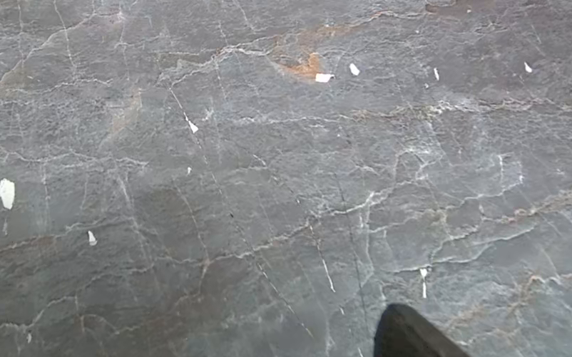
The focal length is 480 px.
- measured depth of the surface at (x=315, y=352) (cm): 16.4
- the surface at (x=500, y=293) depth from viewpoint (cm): 18.8
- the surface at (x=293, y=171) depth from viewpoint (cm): 18.5
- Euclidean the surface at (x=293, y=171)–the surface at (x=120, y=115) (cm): 6.7
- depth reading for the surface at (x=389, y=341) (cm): 10.0
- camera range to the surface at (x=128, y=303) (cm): 15.2
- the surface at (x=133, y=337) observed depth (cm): 14.9
